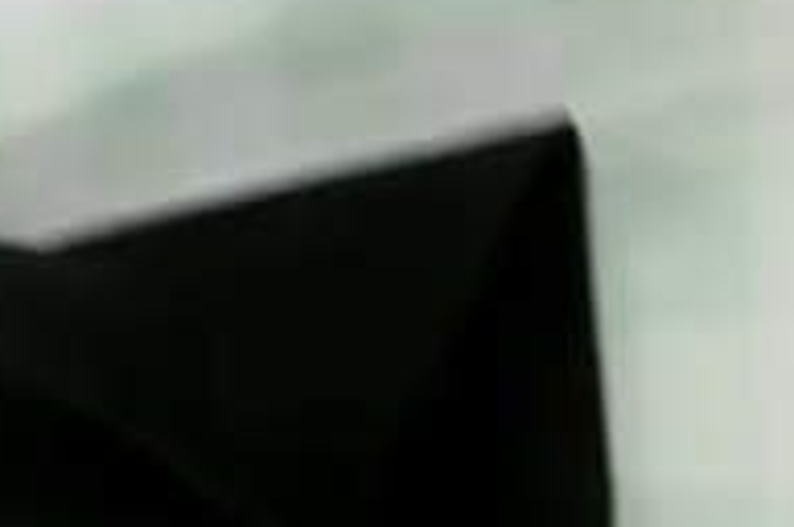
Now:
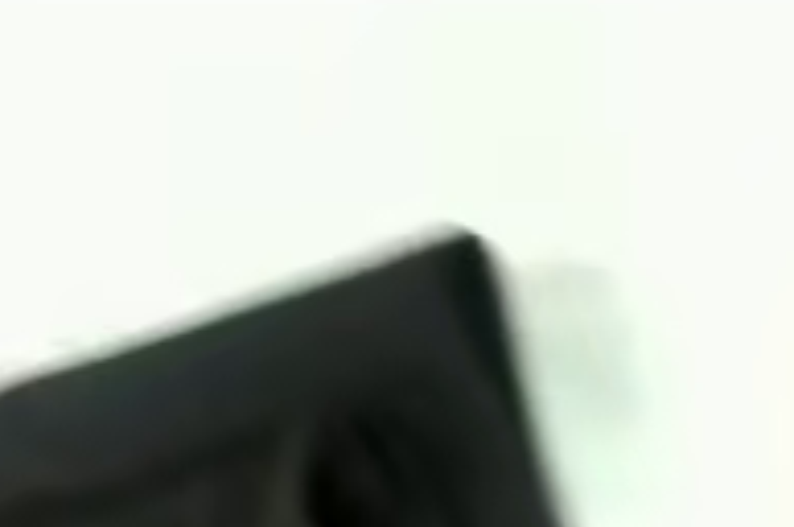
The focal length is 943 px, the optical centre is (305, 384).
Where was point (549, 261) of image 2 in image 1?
[631, 101]
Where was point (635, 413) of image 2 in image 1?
[690, 242]
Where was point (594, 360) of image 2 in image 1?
[659, 193]
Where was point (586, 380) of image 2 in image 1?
[648, 212]
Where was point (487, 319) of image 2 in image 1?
[561, 155]
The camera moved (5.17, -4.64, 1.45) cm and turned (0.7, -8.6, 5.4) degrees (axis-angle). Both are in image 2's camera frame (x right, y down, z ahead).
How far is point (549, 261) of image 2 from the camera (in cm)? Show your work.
Match in image 1: (631, 101)
Lens distortion: small
Corrected for the turn = (631, 101) rotated by (-0.7, 8.6, -5.4) degrees = (767, 58)
Parallax in x = 767 - 549 = 218 px
Pixels from centre = 767 - 305 = 462 px
Depth = (focal length * move right - pixels from centre * move ahead) / parallax = (943 * 5.17 - 462 * 1.45) / 218 = (4875.31 - 669.9) / 218 = 4205.41 / 218 = 19.3 cm
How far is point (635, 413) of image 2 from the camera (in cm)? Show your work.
Match in image 1: (690, 242)
Lens distortion: small
Corrected for the turn = (690, 242) rotated by (-0.7, 8.6, -5.4) degrees = (850, 198)
Parallax in x = 850 - 635 = 215 px
Pixels from centre = 850 - 305 = 545 px
Depth = (focal length * move right - pixels from centre * move ahead) / parallax = (943 * 5.17 - 545 * 1.45) / 215 = (4875.31 - 790.25) / 215 = 4085.06 / 215 = 19.0 cm
